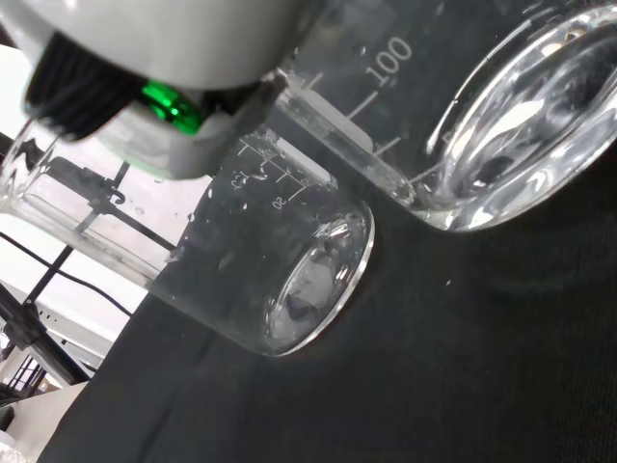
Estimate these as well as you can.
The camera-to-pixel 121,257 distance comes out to 17.5 cm.
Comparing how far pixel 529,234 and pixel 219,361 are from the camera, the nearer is pixel 529,234.
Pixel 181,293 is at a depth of 18.5 cm.
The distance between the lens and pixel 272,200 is 19.3 cm.
